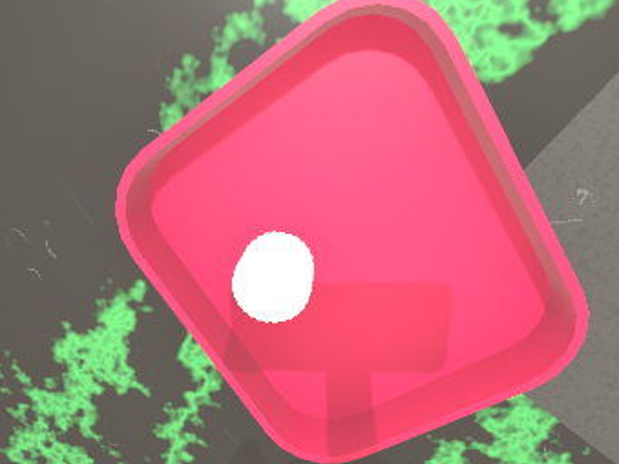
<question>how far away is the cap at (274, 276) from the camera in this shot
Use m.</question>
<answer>0.153</answer>
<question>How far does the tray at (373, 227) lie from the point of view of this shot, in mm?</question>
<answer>166</answer>
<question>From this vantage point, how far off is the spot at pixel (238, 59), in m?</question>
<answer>0.159</answer>
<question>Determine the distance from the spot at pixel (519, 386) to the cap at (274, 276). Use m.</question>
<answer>0.079</answer>
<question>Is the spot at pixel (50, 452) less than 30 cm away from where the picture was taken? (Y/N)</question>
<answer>Y</answer>
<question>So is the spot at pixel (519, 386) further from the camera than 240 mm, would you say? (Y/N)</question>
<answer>N</answer>
